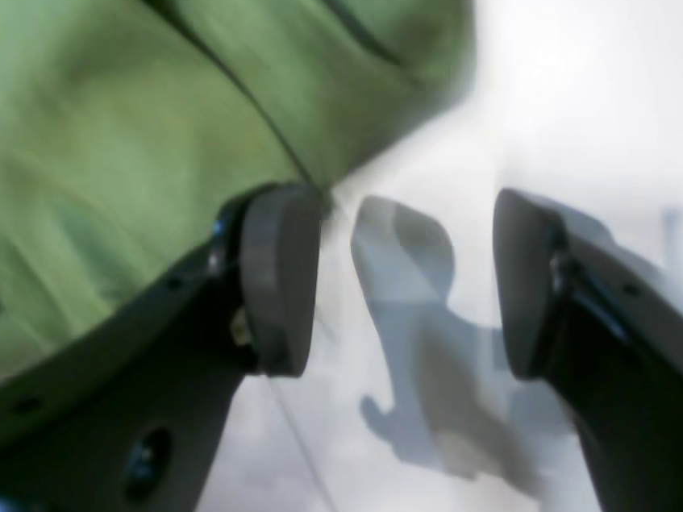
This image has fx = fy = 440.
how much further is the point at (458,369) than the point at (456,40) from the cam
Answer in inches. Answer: Approx. 1.1 inches.
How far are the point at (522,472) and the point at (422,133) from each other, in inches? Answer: Approx. 4.2 inches.
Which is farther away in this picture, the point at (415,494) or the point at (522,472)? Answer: The point at (415,494).
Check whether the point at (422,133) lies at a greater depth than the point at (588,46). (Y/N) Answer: Y.
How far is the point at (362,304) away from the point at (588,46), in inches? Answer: Approx. 3.8 inches.
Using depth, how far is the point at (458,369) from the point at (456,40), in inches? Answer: Approx. 3.7 inches.
